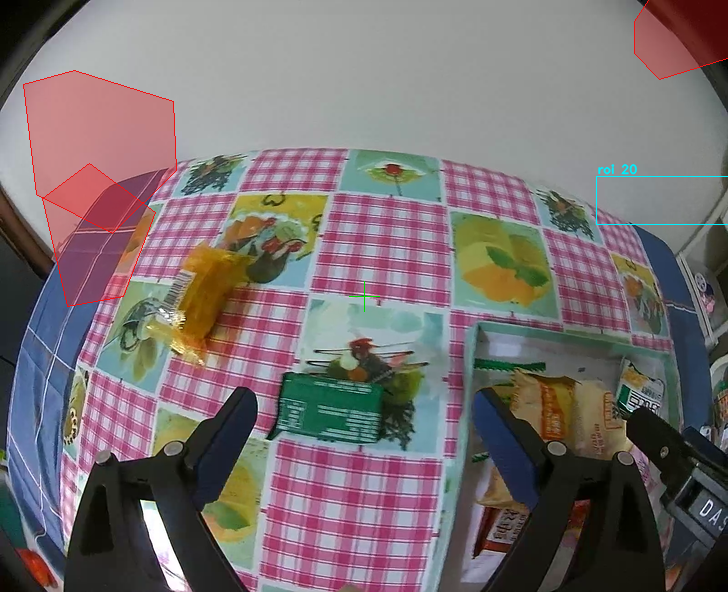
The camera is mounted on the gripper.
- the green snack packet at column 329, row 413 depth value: 0.172 metres.
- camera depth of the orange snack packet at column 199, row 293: 0.199 metres.
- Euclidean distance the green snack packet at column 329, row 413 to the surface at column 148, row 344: 0.203 metres.
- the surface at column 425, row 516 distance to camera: 0.159 metres.
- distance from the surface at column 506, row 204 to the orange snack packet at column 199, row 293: 0.335 metres.
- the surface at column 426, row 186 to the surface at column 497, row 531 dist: 0.333 metres.
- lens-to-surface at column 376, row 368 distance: 0.212 metres.
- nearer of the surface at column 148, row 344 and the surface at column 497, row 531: The surface at column 497, row 531.
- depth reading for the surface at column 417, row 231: 0.264 metres.
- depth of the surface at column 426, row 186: 0.291 metres.
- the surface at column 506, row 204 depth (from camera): 0.284 metres.
